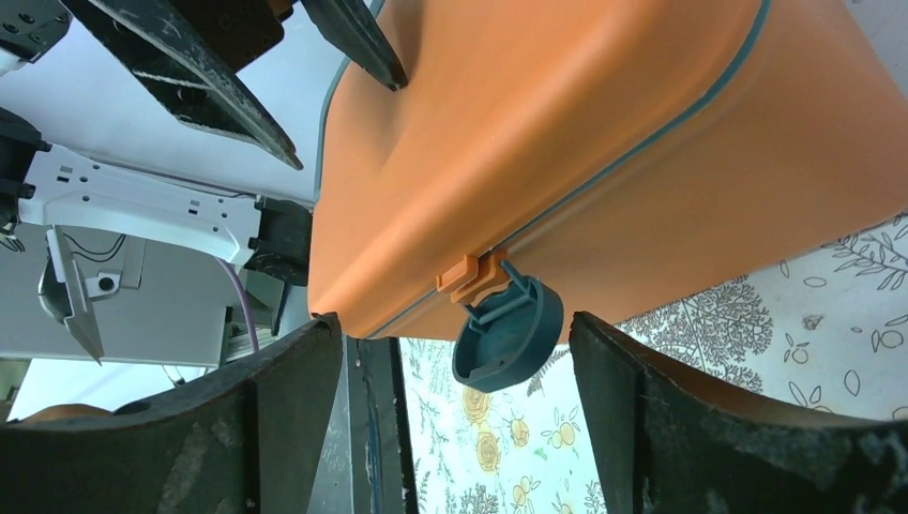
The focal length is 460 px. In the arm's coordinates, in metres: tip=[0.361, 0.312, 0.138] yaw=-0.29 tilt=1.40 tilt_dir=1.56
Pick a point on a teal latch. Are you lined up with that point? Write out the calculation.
Teal latch: pixel (505, 327)
Going straight down, the gripper lands at: (501, 326)
Error right in the picture ≈ 0.002 m
Error up in the picture ≈ 0.000 m
Picture right, in the arm's axes = (cos(yaw), sin(yaw)) = (cos(-0.29), sin(-0.29)) = (0.958, -0.286)
Picture up, in the arm's axes = (-sin(yaw), cos(yaw)) = (0.286, 0.958)
Move = error right · picture right + error up · picture up = 0.002 · (0.958, -0.286) + 0.000 · (0.286, 0.958) = (0.002, -0.001) m
Target = tip + move = (0.361, 0.312) + (0.002, -0.001) = (0.363, 0.311) m
Distance to move = √(0.002² + (-0.001)²) = 0.002 m
Lined up (within 0.02 m)? 0.002 < 0.02, so yes
